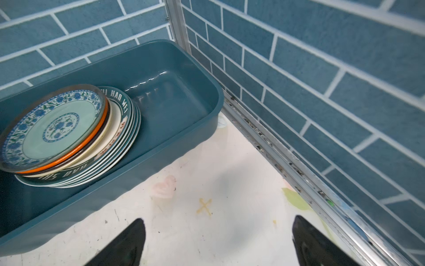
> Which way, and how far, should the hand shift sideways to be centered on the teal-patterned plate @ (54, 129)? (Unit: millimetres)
left by 253
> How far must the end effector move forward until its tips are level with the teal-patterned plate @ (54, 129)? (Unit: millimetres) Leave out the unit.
159
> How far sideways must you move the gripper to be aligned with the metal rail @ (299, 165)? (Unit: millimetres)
right by 160
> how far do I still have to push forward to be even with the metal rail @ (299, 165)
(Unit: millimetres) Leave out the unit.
168
